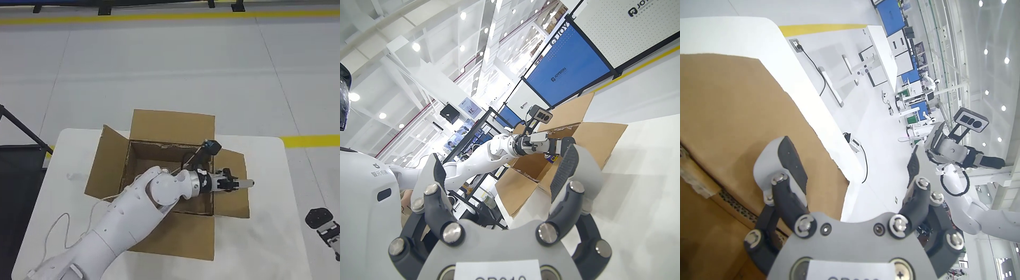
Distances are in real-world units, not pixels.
How far is point column 405, row 244 from point column 421, row 178? Around 0.04 metres
Judging by depth only, is point column 421, row 178 nearer to the viewer than point column 601, row 76? Yes
Which is nearer to the camera, would you say: point column 405, row 244 or point column 618, row 205? Point column 405, row 244
